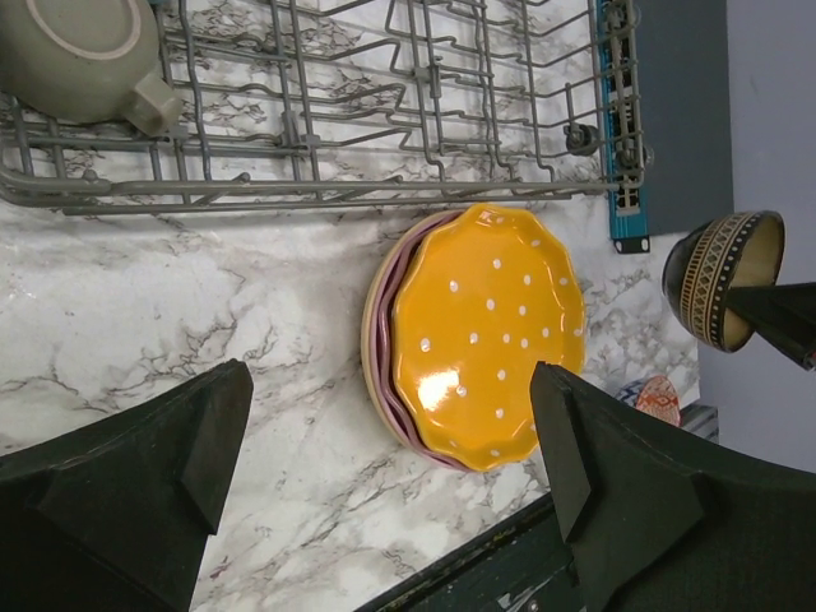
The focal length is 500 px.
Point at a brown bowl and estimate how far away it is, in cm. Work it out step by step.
Pixel: (735, 251)
Edges: (692, 334), (746, 213)
Size in pixels = √((746 - 692)² + (334 - 213)²) = 133 px
Physical size ≈ 10.3 cm
Depth = focal length × physical size / size in pixels = 500 × 10.3 / 133 = 38.7 cm
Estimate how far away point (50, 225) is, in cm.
24.5
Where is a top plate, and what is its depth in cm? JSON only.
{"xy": [488, 305], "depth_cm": 38.3}
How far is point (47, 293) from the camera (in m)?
0.245
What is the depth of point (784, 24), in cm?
67.6
